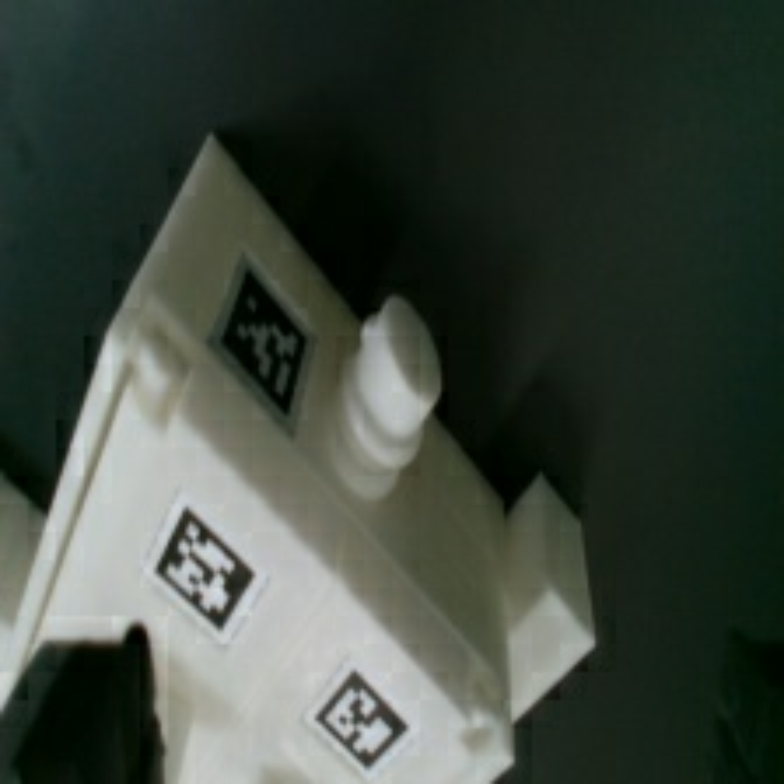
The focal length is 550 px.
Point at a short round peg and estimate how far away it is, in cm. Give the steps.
Location: (390, 379)
Edges: (342, 381), (429, 416)
Size in the image = √((429 - 342)² + (416 - 381)²) = 94 px
Physical size ≈ 2.4 cm
Distance from the camera = focal length × physical size / size in the image = 550 × 2.4 / 94 = 14.0 cm
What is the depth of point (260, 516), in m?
0.133
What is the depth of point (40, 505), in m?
0.230
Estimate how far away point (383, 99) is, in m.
0.155
